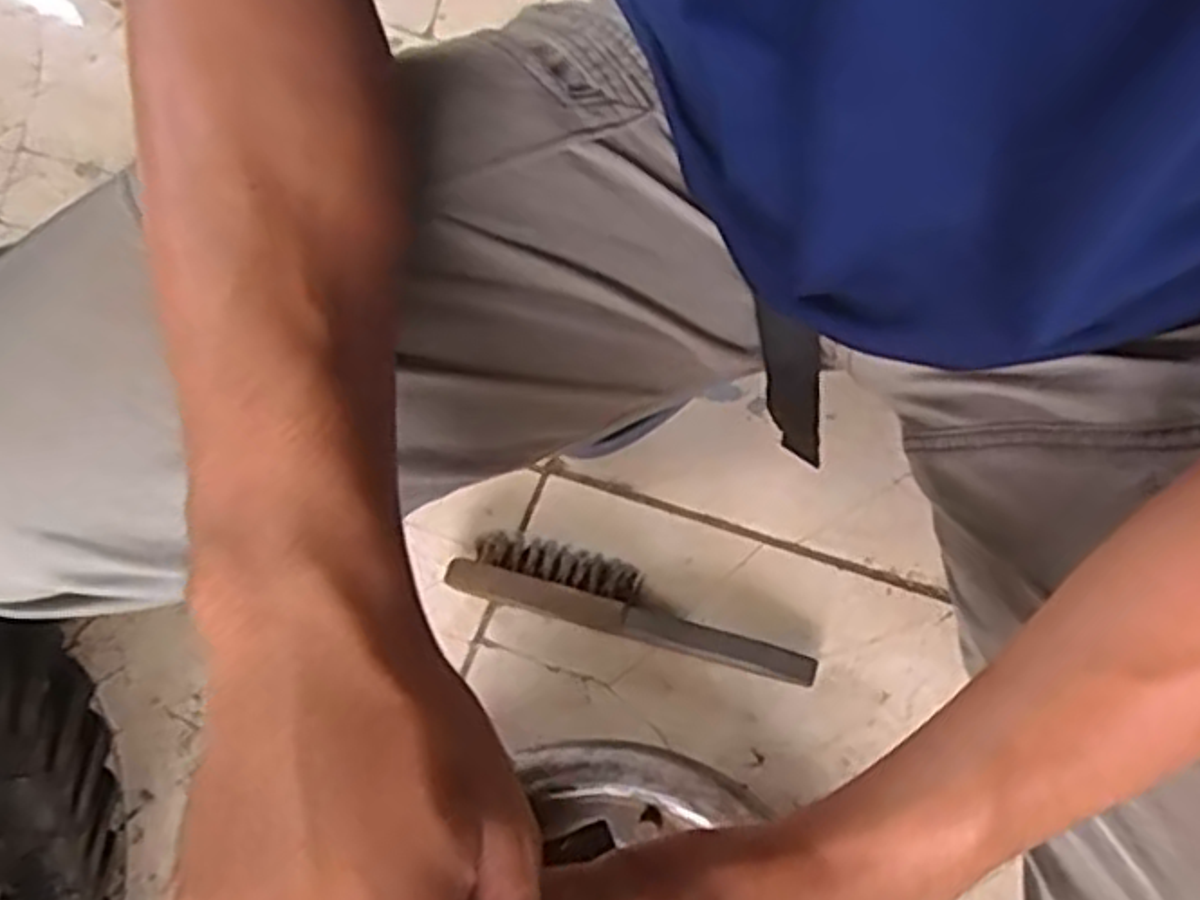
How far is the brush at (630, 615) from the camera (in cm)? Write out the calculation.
Edges: (451, 559), (819, 663)
True span parallel to the image plane ≈ 24.7 cm
Span in the image = √((819 - 451)² + (663 - 559)²) = 382 px
Focal length ≈ 1020 px
Depth = focal length · true span / span in the image = 1020 · 24.7 / 382 = 66.0 cm
